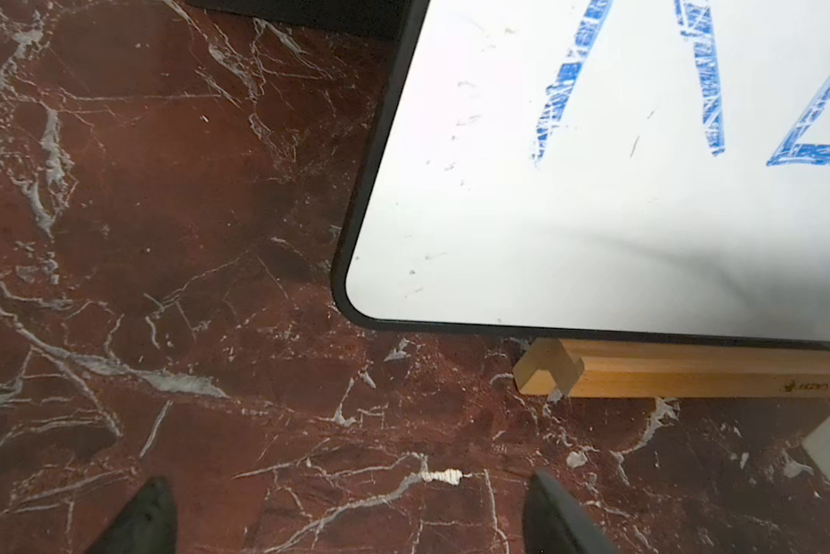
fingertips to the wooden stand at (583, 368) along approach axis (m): 0.107
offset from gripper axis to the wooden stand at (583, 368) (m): 0.101 right / 0.073 down
